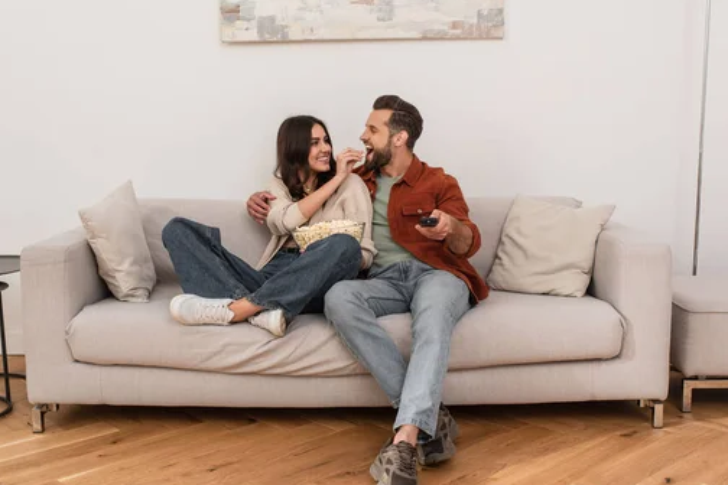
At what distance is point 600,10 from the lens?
3.67 m

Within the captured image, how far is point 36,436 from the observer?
2.91 m

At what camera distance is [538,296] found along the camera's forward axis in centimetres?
308

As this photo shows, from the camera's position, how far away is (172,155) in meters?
3.76

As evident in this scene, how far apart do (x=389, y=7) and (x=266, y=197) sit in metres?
0.99

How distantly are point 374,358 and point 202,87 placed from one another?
1.61 m

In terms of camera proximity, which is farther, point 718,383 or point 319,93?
point 319,93

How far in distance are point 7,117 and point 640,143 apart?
267cm

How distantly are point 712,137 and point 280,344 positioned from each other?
212 centimetres

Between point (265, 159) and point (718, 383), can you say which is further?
point (265, 159)

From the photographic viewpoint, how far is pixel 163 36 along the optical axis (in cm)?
370

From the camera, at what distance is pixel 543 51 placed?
3.69 metres

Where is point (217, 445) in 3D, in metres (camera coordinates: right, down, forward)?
(-0.46, 0.63, 2.80)

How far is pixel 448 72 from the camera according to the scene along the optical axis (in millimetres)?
3690

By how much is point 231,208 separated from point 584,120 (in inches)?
59.7

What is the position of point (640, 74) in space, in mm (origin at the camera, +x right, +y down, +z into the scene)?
(1157, -704, 3703)

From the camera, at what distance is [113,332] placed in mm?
2844

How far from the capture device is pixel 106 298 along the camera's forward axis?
315 centimetres

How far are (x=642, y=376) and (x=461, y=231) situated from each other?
747 mm

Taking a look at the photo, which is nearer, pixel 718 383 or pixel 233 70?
pixel 718 383

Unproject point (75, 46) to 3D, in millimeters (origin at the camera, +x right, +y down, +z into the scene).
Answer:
(-1202, -817, 3722)
